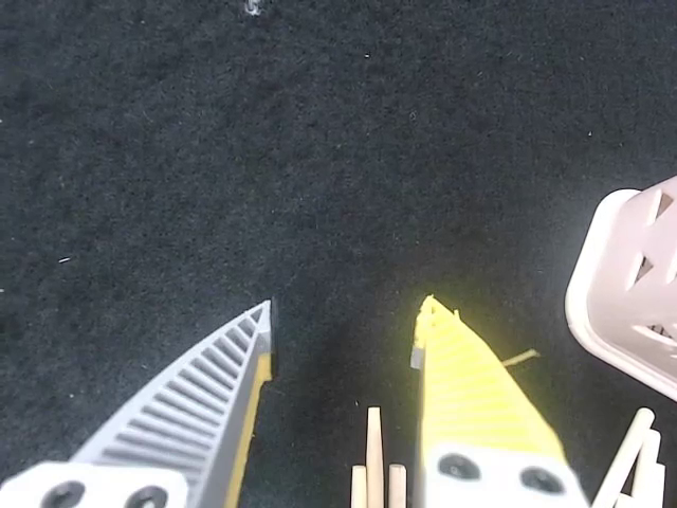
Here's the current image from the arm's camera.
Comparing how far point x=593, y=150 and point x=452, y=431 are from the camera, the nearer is point x=452, y=431.
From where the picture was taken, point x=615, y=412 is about 181 mm away.
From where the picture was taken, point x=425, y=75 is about 204 mm away.
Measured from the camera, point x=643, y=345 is 164 mm away.
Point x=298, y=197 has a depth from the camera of 180 mm.
